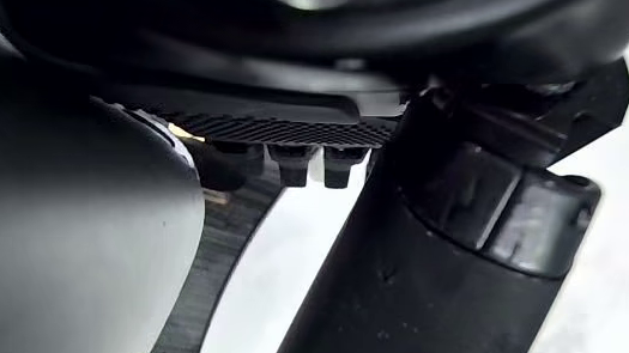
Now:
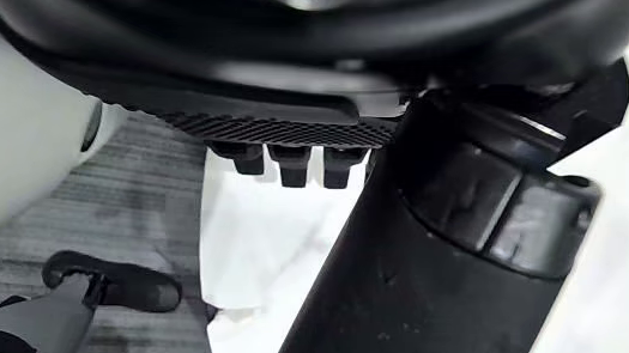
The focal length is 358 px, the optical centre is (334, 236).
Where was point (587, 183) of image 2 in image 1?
on the gripper
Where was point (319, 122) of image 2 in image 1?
on the gripper
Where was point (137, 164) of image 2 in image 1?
hidden
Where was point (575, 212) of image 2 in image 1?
on the gripper
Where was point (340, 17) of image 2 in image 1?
on the gripper
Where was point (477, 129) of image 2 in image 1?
on the gripper
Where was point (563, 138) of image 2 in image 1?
on the gripper
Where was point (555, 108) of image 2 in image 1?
on the gripper
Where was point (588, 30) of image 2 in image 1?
on the gripper
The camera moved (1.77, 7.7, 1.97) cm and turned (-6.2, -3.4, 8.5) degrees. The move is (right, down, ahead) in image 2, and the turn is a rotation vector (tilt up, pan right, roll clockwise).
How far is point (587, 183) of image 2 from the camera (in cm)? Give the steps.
In image 1: it moves with the camera, so can't triangulate
Depth by eye ≈ 6.2 cm
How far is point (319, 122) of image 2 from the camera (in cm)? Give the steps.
In image 1: it moves with the camera, so can't triangulate
Depth by eye ≈ 6.8 cm
